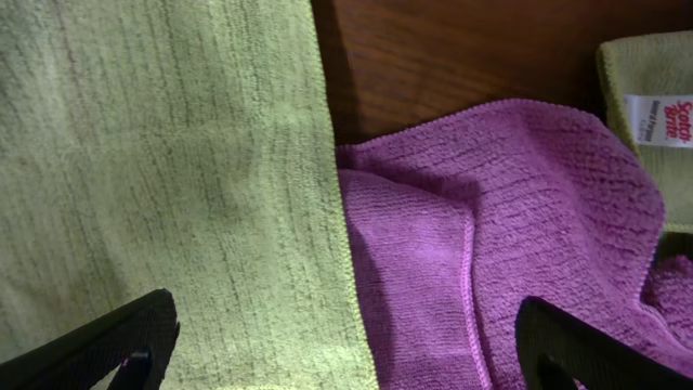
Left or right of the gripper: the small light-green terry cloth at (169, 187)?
Left
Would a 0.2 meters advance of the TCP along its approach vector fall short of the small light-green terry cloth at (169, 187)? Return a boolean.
False
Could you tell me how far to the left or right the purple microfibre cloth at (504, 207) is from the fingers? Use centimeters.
7.8 centimeters to the right
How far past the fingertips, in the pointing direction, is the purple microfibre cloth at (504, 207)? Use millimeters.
81 millimeters
